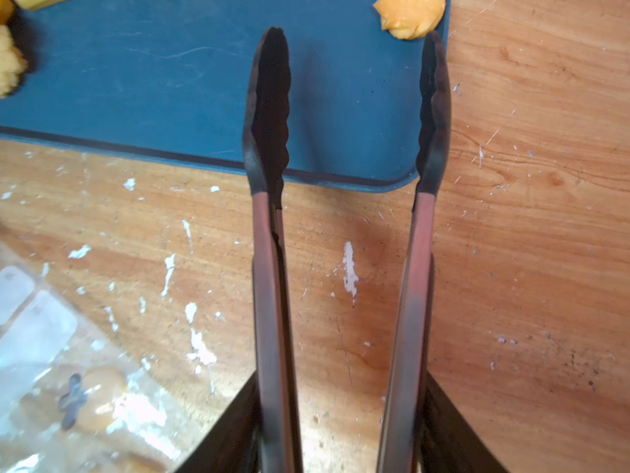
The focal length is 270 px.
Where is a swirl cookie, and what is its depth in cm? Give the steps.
Pixel: (408, 15)
Edge pixels: (380, 20), (440, 20)
Apparent span = 440 - 380 = 60 px
True span ~ 3.5 cm
Depth = focal length * true span / apparent span = 270 * 3.5 / 60 = 15.8 cm
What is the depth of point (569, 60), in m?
0.179
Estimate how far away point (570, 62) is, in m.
0.179
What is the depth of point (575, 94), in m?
0.175
